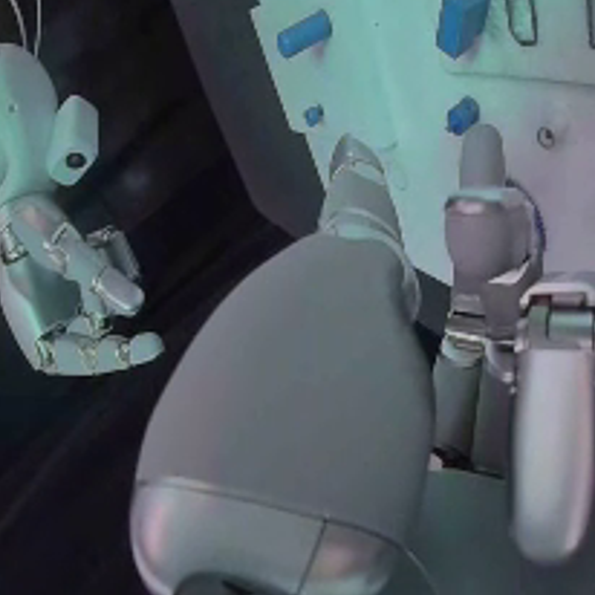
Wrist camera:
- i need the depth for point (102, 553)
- Depth: 74.4 cm.
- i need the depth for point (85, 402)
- Depth: 105.4 cm.
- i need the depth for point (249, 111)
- Depth: 47.9 cm.
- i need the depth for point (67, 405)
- Depth: 108.3 cm.
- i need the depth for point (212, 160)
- Depth: 116.6 cm.
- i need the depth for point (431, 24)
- Depth: 17.9 cm.
